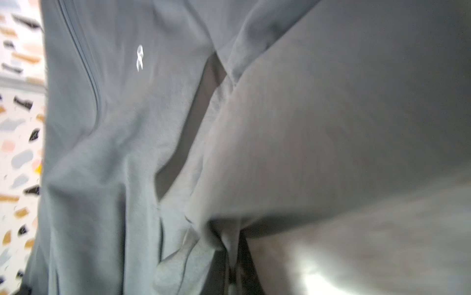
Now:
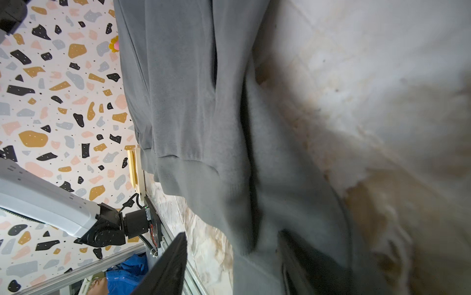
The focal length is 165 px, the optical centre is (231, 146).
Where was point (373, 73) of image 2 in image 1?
out of view
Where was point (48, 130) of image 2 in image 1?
out of view
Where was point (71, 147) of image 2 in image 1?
out of view
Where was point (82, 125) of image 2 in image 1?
out of view
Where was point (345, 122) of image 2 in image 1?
out of view
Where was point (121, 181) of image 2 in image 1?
out of view
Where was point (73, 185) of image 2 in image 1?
out of view
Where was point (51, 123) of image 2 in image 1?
out of view
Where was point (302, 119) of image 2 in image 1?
out of view
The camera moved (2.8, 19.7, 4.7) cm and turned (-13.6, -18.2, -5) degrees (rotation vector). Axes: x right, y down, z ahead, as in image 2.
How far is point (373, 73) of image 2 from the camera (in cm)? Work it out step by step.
Match in image 1: out of view, so can't triangulate
Estimated depth ≈ 5.8 cm
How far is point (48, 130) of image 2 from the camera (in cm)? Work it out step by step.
Match in image 1: out of view, so can't triangulate
Estimated depth ≈ 57.7 cm
